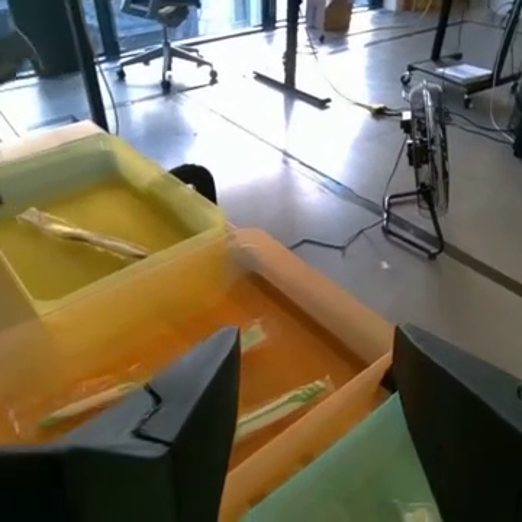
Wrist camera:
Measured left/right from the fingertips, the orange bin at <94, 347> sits 16 cm to the left.
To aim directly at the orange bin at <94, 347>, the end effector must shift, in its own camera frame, down.
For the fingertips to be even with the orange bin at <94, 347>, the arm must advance 24 cm.
